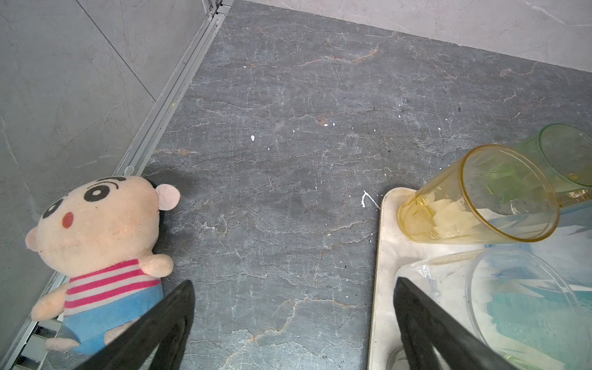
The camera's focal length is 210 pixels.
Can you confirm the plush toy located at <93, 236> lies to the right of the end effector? nope
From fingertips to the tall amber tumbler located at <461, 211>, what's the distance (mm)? Around 173 mm, I'd say.
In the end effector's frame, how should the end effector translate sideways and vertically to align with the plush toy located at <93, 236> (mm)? Move 201 mm left and 55 mm down.
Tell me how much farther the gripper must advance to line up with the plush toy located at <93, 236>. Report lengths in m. 0.10 m more.
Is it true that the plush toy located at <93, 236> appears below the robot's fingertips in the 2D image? Nope.
